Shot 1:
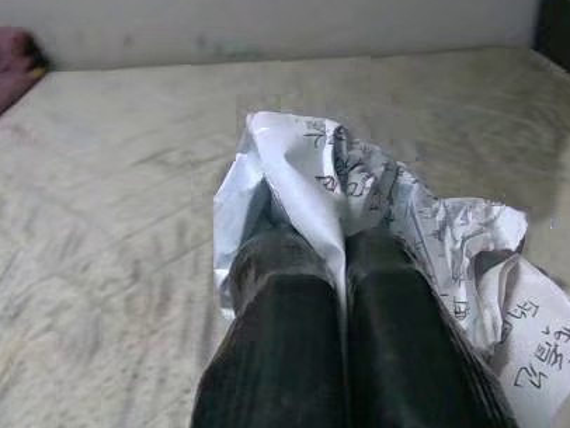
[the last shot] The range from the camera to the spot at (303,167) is 4.0 inches.
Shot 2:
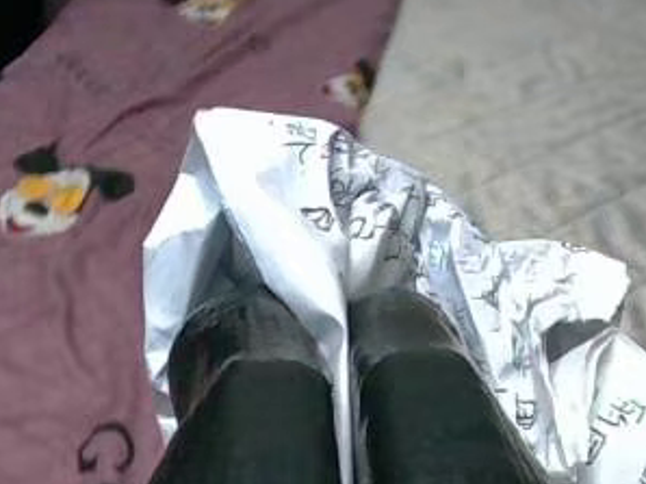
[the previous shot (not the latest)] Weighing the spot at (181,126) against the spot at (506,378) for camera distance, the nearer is the spot at (506,378).
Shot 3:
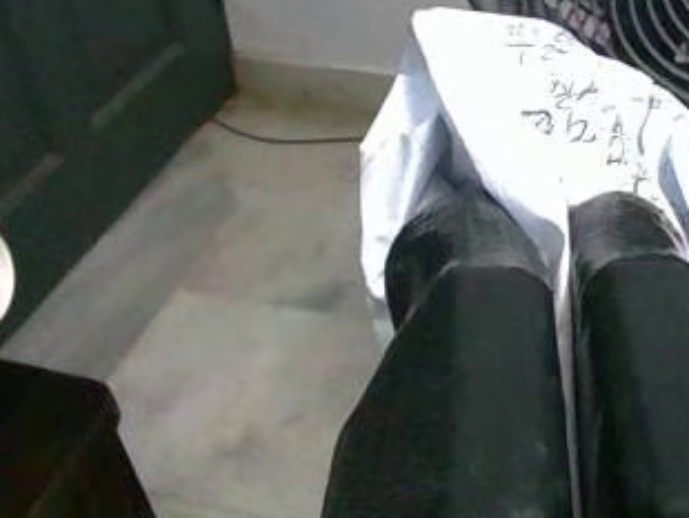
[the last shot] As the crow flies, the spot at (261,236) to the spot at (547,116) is 47.2 inches.
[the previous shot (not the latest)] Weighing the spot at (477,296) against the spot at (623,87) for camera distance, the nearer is the spot at (477,296).
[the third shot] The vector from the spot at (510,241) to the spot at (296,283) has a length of 44.6 inches.
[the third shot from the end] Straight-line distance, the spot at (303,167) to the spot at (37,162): 39.4 inches.
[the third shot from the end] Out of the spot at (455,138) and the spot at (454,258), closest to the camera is the spot at (454,258).
